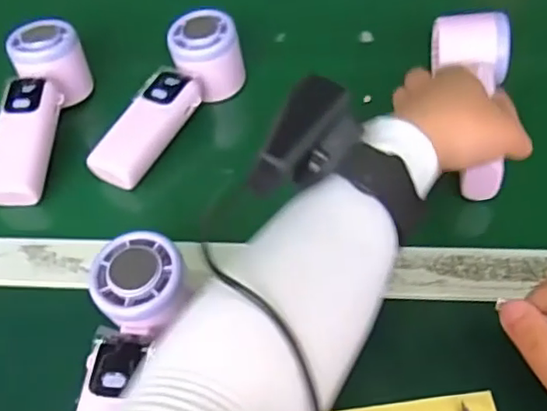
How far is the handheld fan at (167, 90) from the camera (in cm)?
49.5
